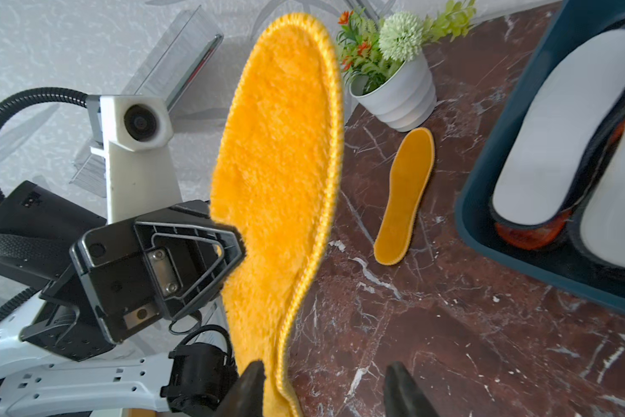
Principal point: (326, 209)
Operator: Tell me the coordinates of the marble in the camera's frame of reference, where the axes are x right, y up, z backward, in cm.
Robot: [19.7, -13.7, -24.8]
